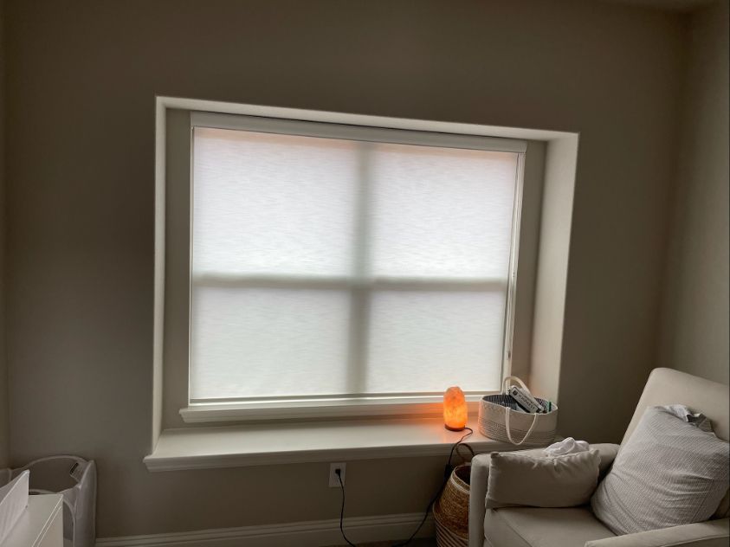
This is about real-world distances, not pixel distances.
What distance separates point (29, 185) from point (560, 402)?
2277 millimetres

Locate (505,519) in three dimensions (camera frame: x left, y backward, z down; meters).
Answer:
(-0.45, -1.64, 0.80)

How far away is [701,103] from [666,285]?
586 millimetres

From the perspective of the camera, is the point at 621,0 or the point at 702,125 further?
the point at 621,0

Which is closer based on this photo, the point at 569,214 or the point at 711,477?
the point at 711,477

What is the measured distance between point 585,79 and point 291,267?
1.47 metres

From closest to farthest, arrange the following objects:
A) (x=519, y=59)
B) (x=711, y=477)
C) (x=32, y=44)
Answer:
1. (x=711, y=477)
2. (x=32, y=44)
3. (x=519, y=59)

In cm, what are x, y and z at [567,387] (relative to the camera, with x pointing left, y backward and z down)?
(-89, -224, 50)

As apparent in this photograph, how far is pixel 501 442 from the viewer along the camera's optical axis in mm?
2188

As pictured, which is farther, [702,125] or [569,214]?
[569,214]

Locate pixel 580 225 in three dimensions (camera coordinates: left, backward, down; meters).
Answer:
(-0.92, -2.16, -0.20)

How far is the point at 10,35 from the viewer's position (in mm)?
1730

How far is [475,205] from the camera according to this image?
236cm

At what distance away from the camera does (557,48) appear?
2.09 m

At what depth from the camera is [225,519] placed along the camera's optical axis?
6.77ft

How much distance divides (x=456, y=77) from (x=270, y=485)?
1821mm

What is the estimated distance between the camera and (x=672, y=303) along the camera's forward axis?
159 cm

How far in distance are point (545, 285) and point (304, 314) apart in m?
1.12

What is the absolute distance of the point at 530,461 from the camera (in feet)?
5.50

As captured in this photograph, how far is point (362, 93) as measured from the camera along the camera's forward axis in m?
1.97

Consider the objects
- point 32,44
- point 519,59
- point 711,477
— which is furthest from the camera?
point 519,59

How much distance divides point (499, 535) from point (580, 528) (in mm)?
252

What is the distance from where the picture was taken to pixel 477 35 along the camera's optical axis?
2.03 m
